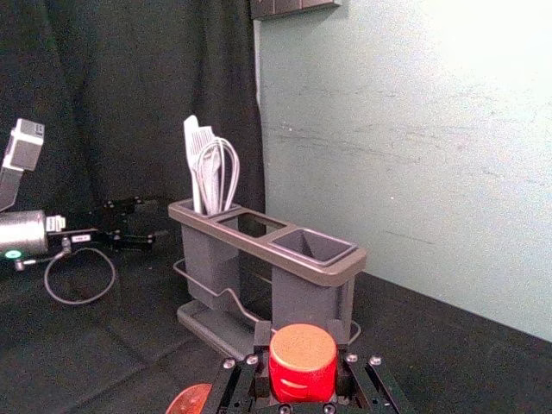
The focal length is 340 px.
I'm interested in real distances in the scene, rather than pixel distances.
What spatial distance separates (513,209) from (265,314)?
1.735ft

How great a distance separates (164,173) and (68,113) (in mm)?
275

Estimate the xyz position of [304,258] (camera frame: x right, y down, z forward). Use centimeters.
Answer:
(2.3, 4.1, 27.4)

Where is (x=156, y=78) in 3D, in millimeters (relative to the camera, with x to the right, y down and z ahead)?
(-305, -333, 865)

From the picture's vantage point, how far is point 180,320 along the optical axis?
44.6 centimetres

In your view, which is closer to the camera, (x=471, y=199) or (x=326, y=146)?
(x=471, y=199)

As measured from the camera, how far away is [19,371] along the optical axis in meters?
0.38

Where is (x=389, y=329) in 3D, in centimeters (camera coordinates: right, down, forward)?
(14.8, 15.8, 44.1)

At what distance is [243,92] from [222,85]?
6.4cm

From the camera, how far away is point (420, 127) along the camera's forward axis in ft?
2.39

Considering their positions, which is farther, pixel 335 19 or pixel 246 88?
pixel 246 88

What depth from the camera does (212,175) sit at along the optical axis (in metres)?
0.39

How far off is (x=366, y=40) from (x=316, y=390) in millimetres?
795

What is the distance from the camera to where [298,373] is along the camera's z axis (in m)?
0.12

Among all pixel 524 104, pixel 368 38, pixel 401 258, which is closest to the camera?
pixel 524 104

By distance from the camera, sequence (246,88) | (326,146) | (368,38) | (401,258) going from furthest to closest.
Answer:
(246,88), (326,146), (401,258), (368,38)

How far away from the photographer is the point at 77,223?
455mm

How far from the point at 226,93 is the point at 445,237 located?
0.68 metres

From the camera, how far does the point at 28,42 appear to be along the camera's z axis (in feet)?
2.27

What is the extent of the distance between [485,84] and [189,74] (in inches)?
27.27

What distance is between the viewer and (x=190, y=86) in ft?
3.01

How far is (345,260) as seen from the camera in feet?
0.91
